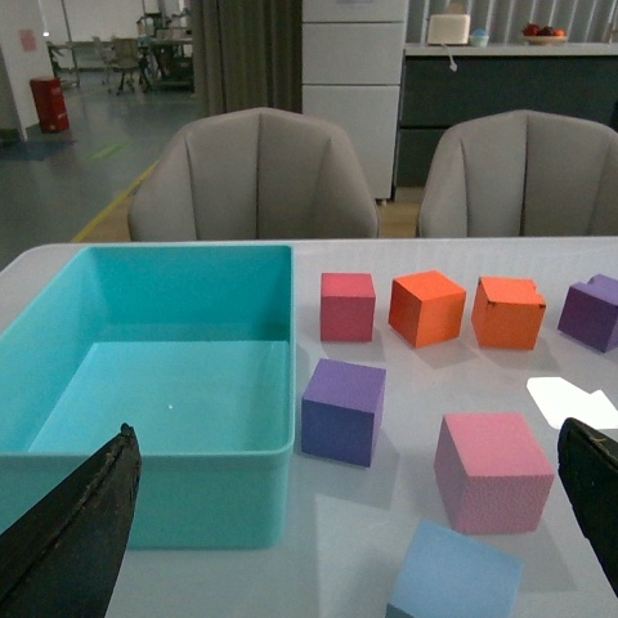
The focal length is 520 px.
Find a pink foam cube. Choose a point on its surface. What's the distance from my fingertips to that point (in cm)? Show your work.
Where the fingertips would meet: pixel (333, 425), depth ≈ 10.2 cm
Pink foam cube: pixel (496, 475), depth ≈ 33.4 cm
Ahead = object depth − fingertip depth = 33.4 − 10.2 = 23.2 cm
Right of the fingertips ≈ 12.7 cm
Down from the fingertips ≈ 8.3 cm
Straight-line distance = √(ahead² + right² + down²) = √(23.2² + 12.7² + 8.3²) = 27.7 cm
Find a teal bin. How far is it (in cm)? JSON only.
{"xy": [166, 341], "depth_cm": 58.6}
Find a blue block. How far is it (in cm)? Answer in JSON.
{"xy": [452, 576], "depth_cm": 27.7}
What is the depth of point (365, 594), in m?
0.33
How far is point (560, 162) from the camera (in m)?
1.00
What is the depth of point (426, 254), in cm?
80.9
